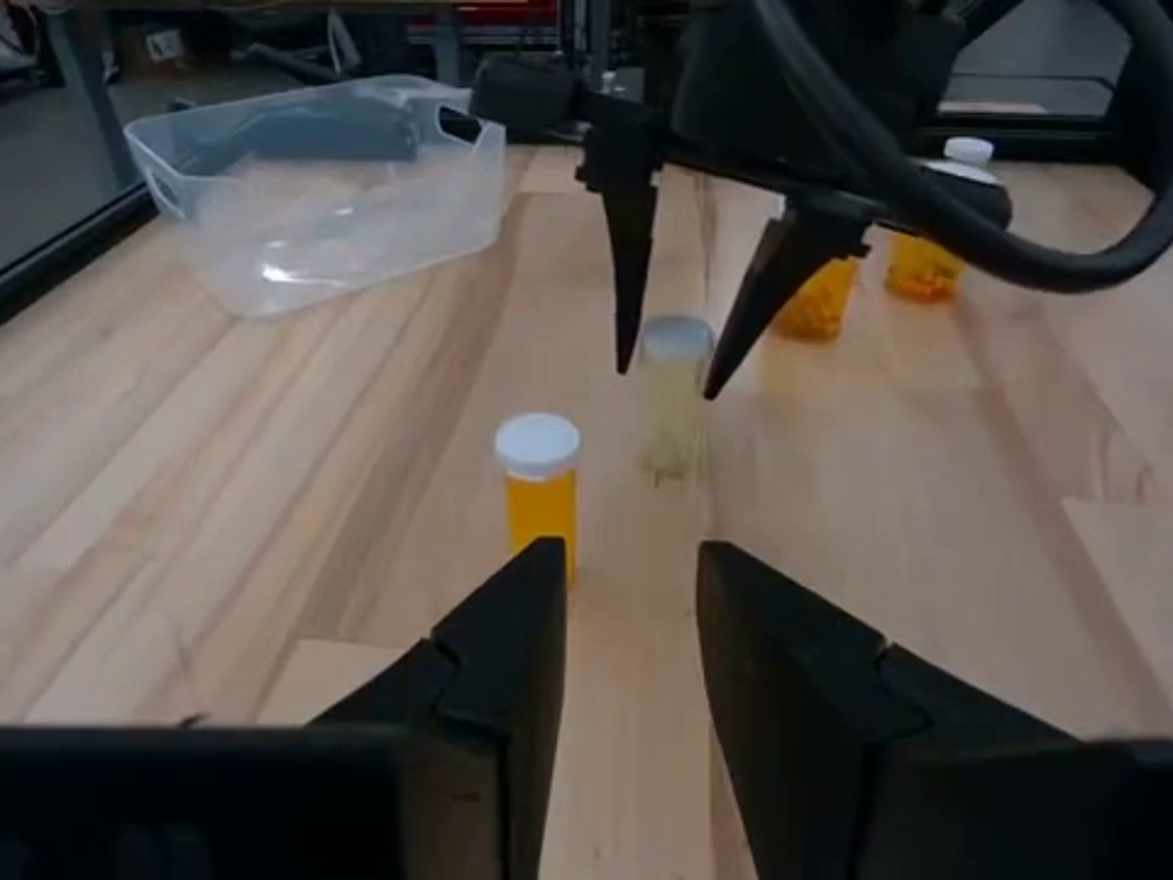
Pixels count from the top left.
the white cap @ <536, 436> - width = 0.027 metres
